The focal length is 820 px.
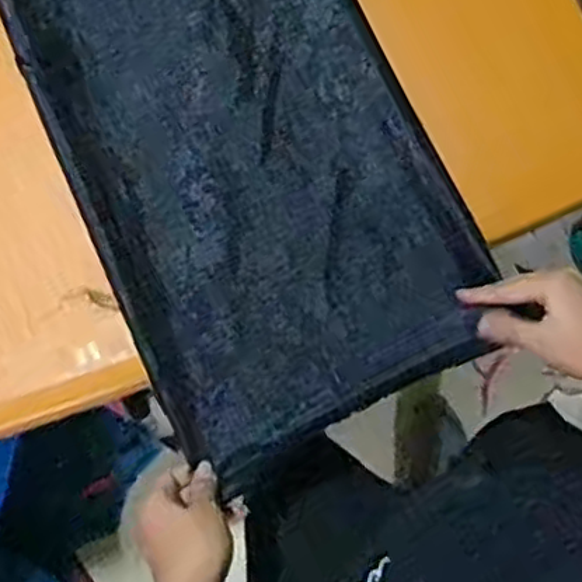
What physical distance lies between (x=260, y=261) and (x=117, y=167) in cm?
13.9

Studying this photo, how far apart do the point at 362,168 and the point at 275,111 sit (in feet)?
0.291

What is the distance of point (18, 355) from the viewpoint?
2.274 ft

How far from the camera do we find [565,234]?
54.19 inches

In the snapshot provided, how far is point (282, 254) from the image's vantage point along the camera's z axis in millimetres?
648

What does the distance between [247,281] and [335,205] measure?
92mm

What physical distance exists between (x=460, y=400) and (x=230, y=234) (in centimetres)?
80.7

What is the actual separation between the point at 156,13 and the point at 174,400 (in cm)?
32.7

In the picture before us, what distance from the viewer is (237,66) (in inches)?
26.57

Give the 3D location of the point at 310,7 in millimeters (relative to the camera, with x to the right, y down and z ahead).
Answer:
(17, -243, 673)

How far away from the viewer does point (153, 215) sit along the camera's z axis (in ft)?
2.124

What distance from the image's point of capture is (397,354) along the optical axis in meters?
0.639

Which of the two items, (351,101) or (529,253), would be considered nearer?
(351,101)

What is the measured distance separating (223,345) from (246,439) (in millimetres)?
70

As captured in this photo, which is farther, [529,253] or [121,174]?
[529,253]

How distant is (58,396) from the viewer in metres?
0.707

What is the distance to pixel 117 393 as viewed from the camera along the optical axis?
71.9 centimetres

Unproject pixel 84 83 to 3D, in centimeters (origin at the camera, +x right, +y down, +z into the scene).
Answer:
(-17.3, -17.5, 66.8)

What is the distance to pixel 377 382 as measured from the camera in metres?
0.639

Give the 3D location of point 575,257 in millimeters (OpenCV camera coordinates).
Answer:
(481, -62, 1391)
